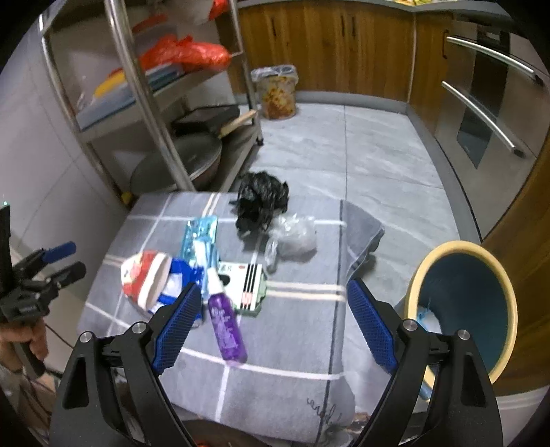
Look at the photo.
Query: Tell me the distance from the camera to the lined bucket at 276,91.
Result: 97.5 cm or so.
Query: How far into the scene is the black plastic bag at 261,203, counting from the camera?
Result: Approximately 32.3 cm.
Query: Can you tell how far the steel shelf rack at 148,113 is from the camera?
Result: The depth is 31.0 cm.
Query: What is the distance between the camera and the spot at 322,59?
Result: 96.5 cm from the camera.
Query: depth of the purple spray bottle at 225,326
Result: 23.9 cm from the camera.
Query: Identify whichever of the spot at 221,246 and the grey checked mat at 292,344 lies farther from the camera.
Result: The spot at 221,246, by depth.
